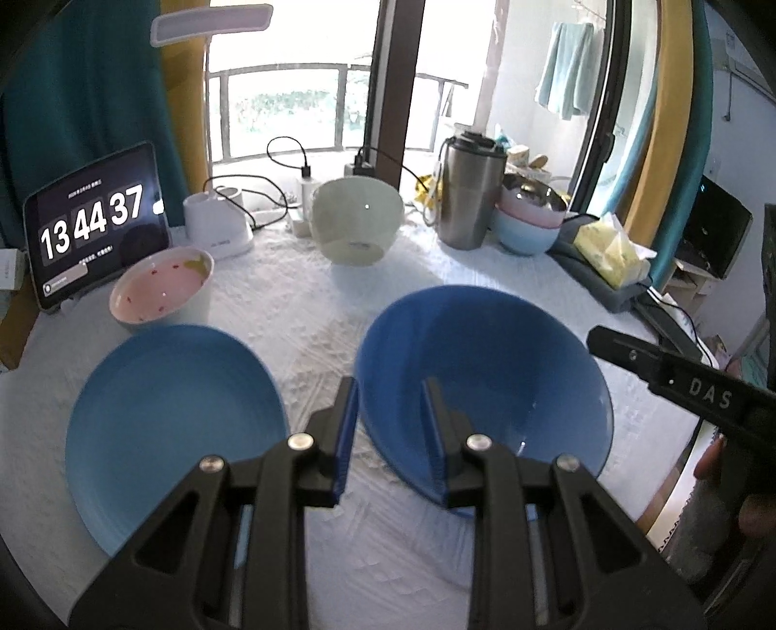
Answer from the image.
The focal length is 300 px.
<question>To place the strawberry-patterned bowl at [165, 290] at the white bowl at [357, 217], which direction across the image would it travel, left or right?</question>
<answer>right</answer>
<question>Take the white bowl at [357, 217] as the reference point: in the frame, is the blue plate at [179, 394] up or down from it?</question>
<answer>down</answer>
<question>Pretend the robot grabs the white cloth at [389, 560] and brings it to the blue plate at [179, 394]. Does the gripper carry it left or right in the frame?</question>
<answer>left</answer>
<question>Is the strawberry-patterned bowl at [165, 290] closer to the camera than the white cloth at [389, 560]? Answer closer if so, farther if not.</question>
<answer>farther</answer>
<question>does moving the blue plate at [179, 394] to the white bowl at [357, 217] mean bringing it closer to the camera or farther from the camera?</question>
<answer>farther</answer>
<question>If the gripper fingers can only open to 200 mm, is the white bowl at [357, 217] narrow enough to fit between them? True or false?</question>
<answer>True</answer>
